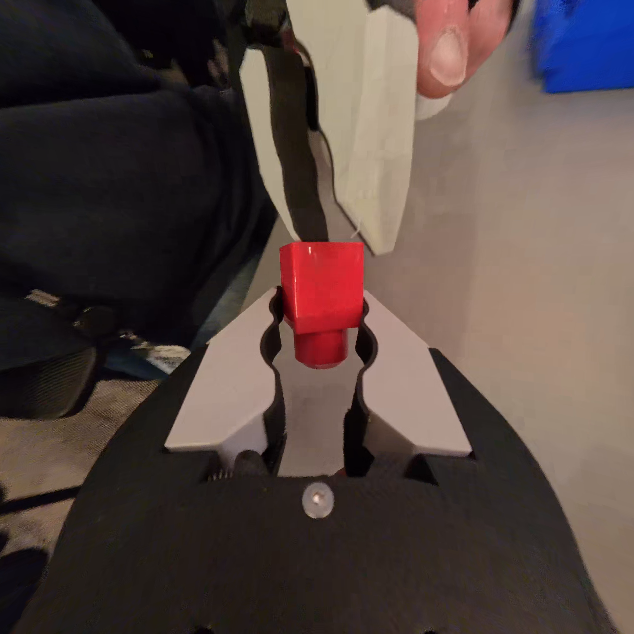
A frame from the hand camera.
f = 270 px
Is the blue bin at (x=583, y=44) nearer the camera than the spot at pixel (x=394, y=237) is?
no

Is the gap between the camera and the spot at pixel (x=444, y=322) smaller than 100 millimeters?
no

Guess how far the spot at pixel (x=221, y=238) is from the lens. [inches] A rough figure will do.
The camera is 13 inches from the spot at pixel (x=221, y=238).

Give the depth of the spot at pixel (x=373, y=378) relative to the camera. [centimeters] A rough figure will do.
Its depth is about 8 centimeters.

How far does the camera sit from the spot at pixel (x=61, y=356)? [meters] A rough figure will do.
Estimated at 0.23 meters.

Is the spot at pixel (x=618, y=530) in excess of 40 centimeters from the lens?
no

